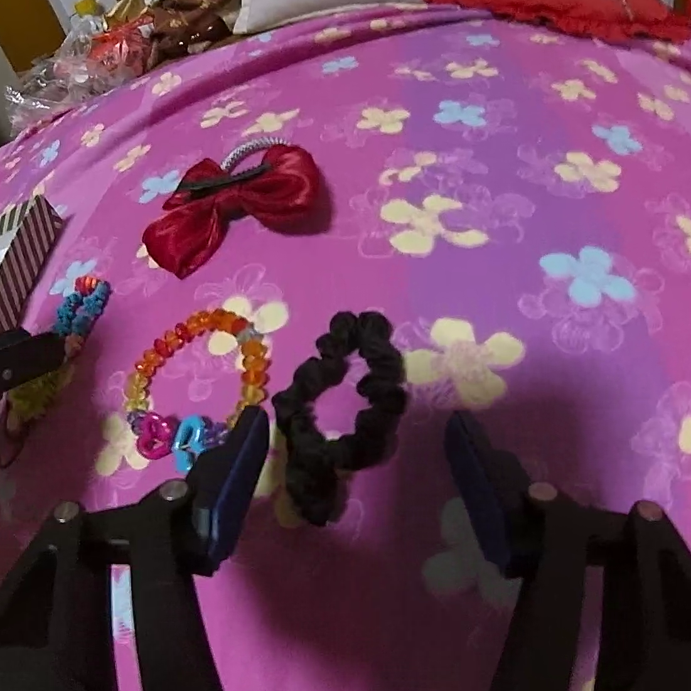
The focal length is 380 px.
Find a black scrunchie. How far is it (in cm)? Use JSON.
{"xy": [312, 458], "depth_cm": 11.5}
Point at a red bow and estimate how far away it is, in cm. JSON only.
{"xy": [281, 194], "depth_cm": 17.5}
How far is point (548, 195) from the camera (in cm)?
17.3
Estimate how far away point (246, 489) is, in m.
0.089
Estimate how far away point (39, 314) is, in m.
0.203
